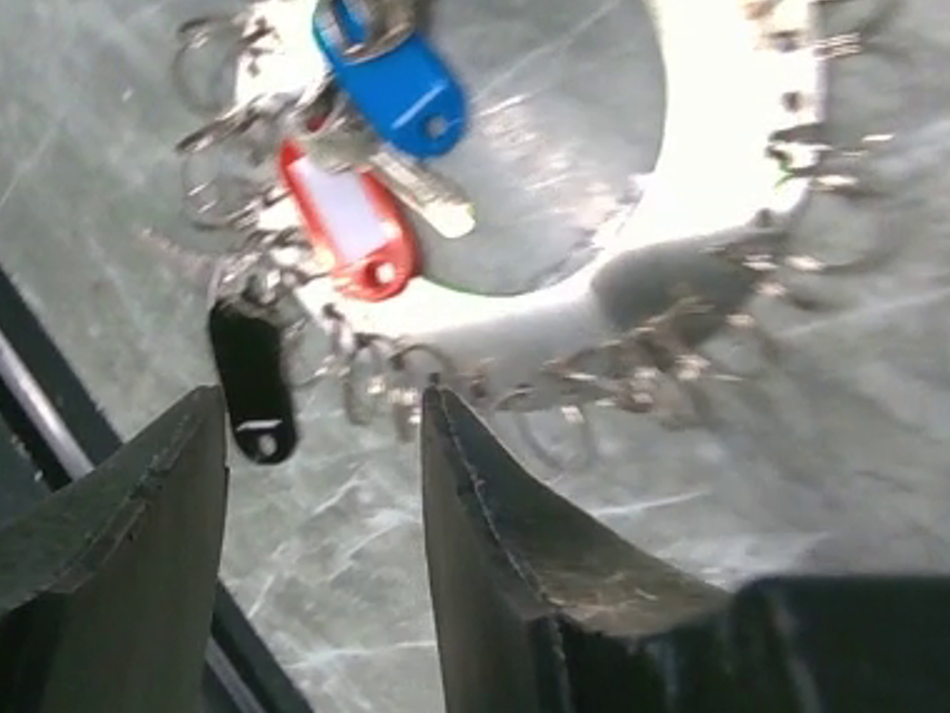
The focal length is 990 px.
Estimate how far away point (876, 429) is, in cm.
19.1
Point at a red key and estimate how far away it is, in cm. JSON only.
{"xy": [348, 211], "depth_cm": 24.3}
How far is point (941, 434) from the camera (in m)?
0.185
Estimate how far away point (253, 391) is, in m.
0.273
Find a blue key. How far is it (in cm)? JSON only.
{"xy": [411, 98], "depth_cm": 23.0}
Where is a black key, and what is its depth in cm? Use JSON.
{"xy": [248, 348], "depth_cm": 27.2}
